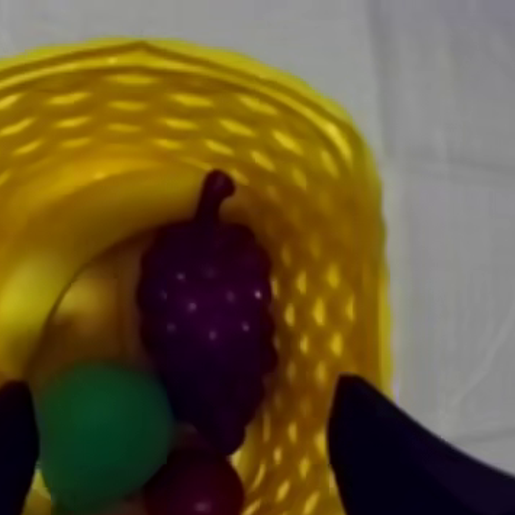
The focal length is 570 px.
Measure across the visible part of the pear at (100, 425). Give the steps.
Physical span ≈ 5.6 cm
Opposite edges: (76, 366), (127, 493)
Span in the image = sqrt((127 - 76)^2 + (493 - 366)^2) = 137 px
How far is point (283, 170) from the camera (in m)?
0.222
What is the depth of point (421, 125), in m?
0.314
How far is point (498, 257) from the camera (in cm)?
31.6
